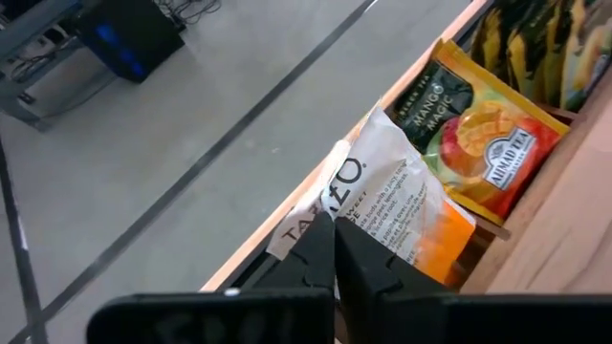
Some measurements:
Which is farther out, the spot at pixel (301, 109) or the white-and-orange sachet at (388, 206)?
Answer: spot at pixel (301, 109)
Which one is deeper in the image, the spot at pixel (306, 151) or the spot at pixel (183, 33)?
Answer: spot at pixel (183, 33)
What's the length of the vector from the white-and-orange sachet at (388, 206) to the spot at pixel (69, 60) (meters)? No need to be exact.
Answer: 3.4
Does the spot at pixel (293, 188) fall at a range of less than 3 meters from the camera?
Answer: yes
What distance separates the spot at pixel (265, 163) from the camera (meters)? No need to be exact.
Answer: 1.4
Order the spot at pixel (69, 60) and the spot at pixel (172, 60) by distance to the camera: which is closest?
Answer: spot at pixel (172, 60)
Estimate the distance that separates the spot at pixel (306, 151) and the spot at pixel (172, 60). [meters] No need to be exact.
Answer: 1.4
